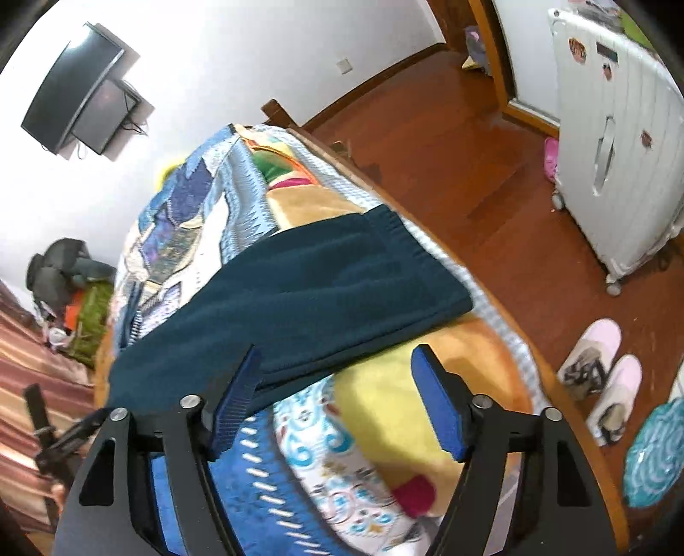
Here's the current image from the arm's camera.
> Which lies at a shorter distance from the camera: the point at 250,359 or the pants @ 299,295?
The point at 250,359.
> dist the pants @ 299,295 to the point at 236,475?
5.7in.
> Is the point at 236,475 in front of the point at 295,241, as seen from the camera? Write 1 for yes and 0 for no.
1
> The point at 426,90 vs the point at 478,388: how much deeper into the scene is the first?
42.0in.
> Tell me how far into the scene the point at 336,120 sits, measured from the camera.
57.9in.
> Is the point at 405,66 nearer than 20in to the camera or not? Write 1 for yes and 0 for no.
0
